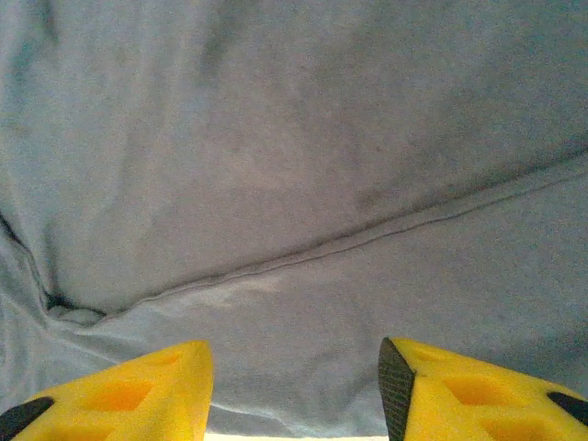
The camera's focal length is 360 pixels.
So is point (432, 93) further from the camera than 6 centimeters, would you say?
Yes.

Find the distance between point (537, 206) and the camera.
Approx. 13.0 centimeters.

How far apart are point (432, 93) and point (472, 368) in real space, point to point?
Approx. 9.9 centimeters.

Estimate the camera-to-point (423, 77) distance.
Approx. 13.2 centimeters.

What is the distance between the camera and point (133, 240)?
Approx. 22.9 centimeters.

